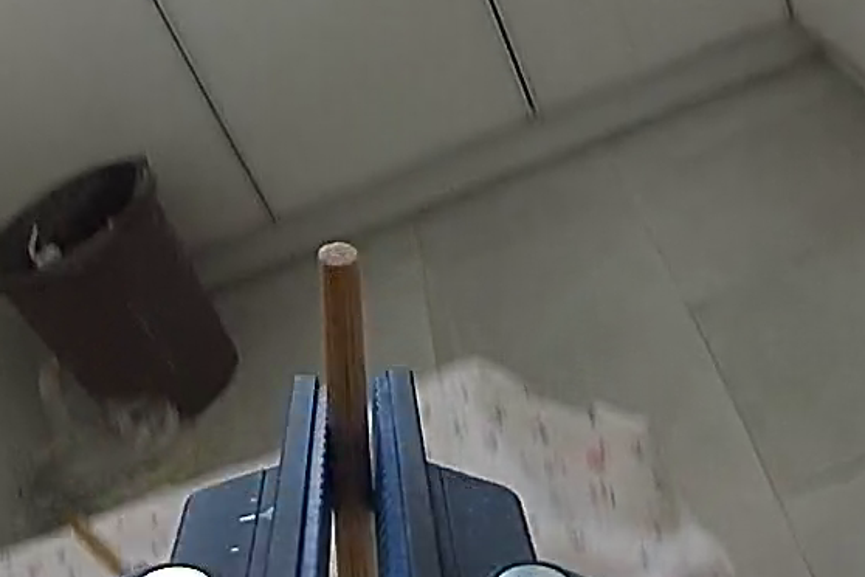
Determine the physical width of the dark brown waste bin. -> approx. 0.216 metres
